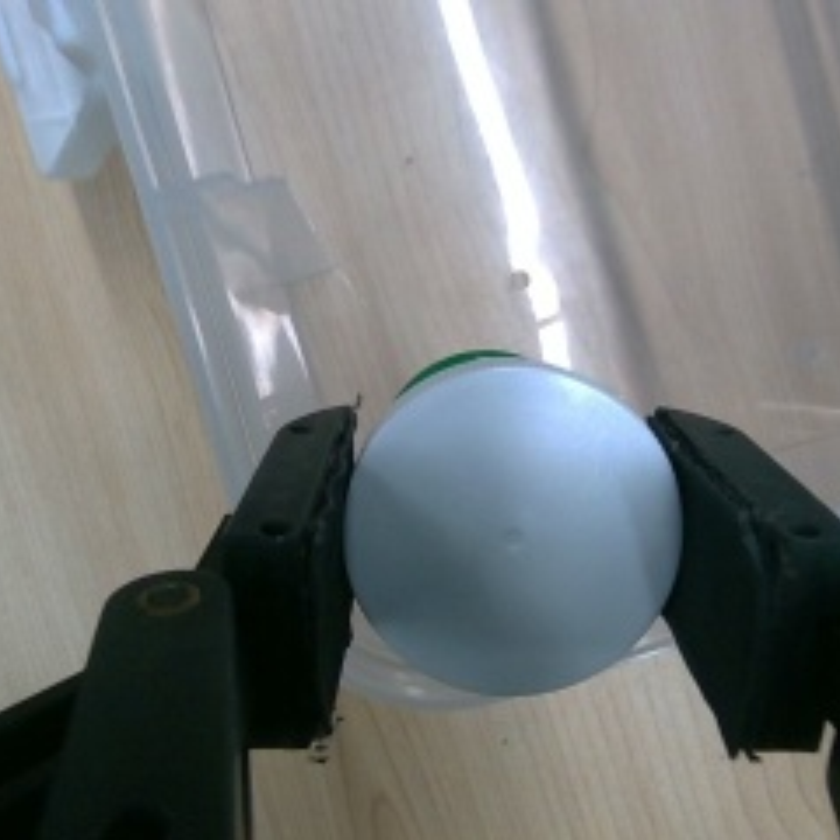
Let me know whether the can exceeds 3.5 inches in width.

No.

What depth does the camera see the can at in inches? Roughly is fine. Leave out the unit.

3

